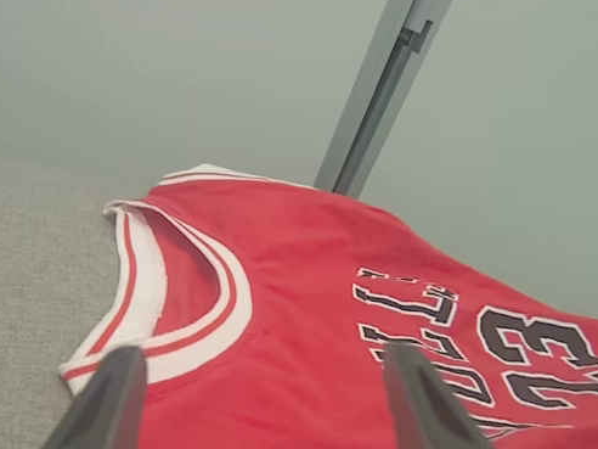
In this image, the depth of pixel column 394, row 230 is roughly 37.2 cm.
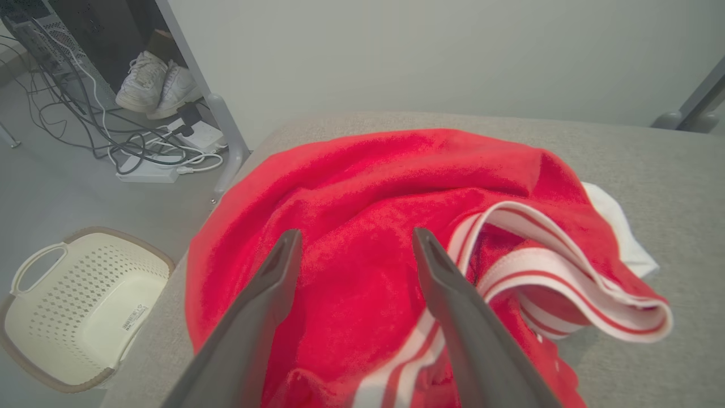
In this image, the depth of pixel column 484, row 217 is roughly 12.1 cm.
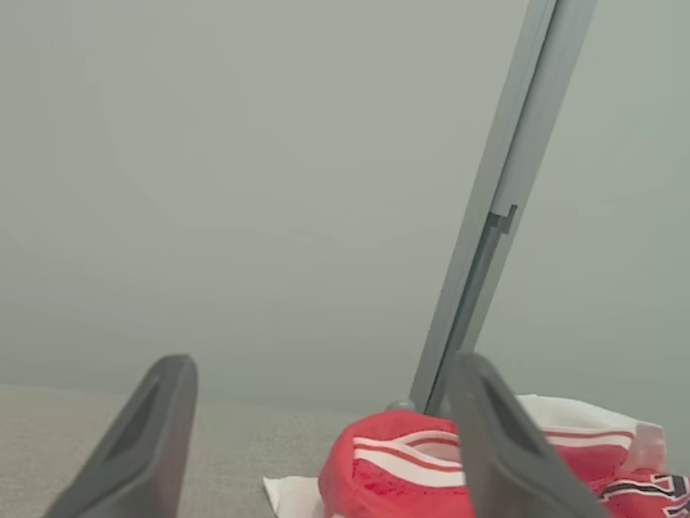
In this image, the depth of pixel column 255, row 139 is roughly 62.8 cm.
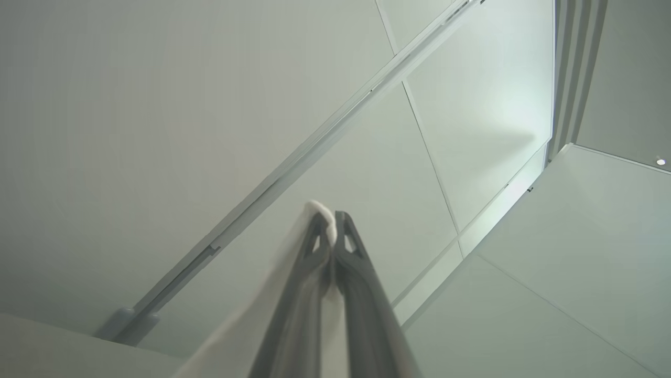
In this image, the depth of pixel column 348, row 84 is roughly 67.9 cm.
